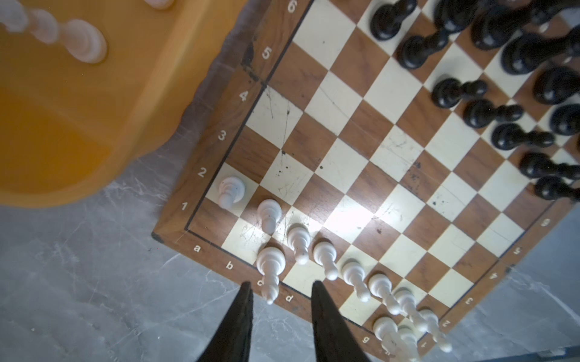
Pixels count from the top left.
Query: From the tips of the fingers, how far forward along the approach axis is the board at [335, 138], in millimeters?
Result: 61 millimeters from the fingertips.
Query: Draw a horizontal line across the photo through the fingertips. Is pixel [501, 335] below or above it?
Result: Pixel [501, 335] appears below the fingertips in the photo.
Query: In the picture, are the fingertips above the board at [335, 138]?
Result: No.
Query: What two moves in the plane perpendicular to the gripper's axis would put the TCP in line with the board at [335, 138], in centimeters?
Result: The gripper should go 3 centimeters to the right and 5 centimeters up.
